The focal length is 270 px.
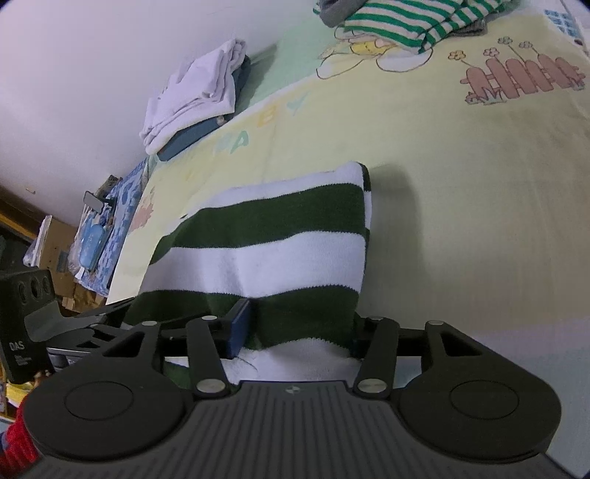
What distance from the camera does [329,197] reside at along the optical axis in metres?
0.130

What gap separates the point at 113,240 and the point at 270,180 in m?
0.615

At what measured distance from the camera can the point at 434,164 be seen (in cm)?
16.8

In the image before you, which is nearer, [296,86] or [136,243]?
[296,86]

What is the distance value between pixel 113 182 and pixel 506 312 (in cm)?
128.6

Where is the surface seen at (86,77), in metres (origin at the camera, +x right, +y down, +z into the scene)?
(-0.613, -0.480, 0.522)

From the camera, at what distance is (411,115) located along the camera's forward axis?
7.76 inches

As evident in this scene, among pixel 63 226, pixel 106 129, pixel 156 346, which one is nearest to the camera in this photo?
pixel 156 346

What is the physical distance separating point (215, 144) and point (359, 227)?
14.09 inches

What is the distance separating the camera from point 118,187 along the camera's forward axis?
92.2 centimetres

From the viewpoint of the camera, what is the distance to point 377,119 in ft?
0.718

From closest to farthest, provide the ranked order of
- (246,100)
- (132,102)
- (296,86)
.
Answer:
(296,86), (246,100), (132,102)

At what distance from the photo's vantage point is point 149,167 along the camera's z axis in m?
0.710

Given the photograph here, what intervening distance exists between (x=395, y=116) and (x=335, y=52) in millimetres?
192

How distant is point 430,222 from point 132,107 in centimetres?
86.3

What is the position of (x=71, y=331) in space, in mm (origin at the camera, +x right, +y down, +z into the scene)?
(-177, 72, 155)

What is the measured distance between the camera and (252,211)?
15.3 centimetres

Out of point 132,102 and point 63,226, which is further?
point 63,226

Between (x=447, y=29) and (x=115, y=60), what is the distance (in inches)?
29.42

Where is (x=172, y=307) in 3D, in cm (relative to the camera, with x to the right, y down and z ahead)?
(-8.3, 4.5, 16.9)

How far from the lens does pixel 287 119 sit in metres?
0.309

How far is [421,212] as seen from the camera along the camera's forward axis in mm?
162
